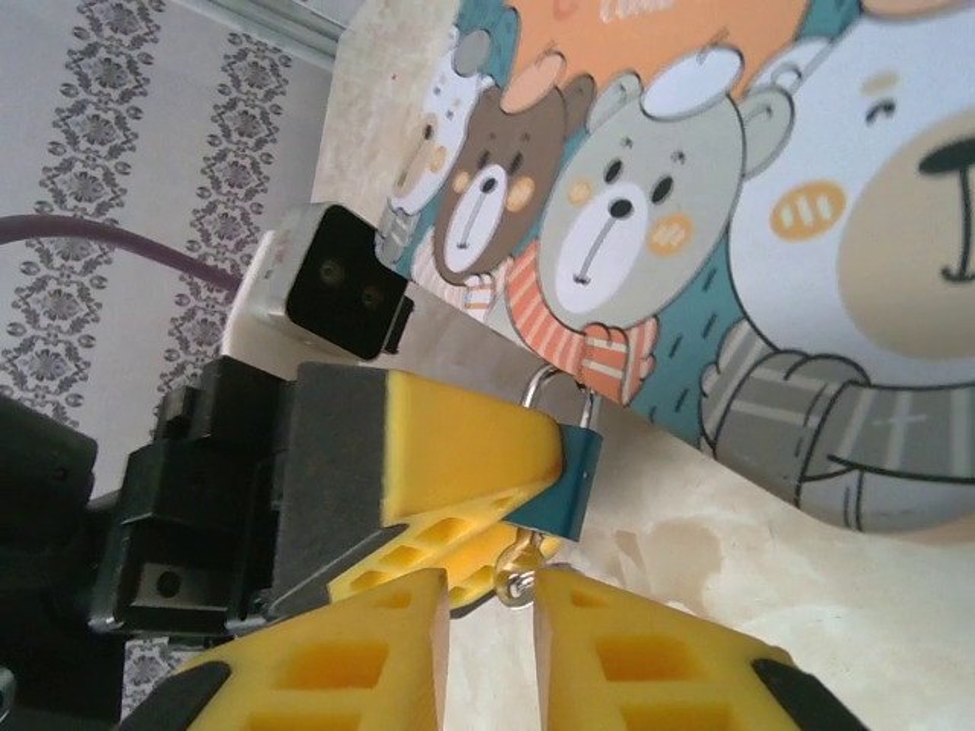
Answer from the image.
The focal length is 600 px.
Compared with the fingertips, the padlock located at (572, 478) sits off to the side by 0.02m right.
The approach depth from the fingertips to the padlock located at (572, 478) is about 0.04m.
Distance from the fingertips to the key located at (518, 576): 0.05m.
